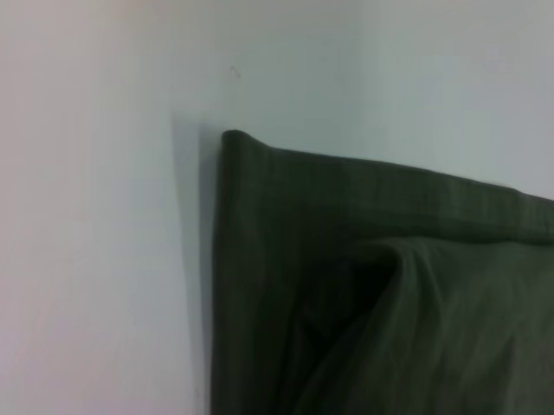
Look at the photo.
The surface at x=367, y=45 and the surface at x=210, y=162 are 4.3 inches apart.
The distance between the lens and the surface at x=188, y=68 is 7.3 inches.
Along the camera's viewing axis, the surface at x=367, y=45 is 9.8 inches out.
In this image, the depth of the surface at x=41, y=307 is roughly 5.8 inches.
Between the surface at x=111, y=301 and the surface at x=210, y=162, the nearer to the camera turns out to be the surface at x=111, y=301.
